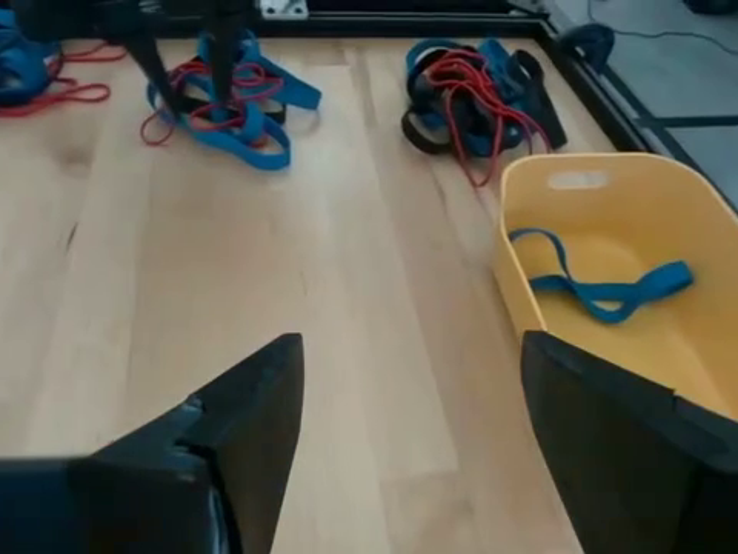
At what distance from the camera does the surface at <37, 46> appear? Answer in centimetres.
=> 44.9 centimeters
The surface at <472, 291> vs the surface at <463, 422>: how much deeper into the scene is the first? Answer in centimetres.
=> 6.1 centimeters
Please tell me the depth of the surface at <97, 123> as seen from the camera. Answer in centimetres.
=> 43.5 centimeters
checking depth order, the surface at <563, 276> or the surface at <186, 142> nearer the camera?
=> The surface at <563, 276>
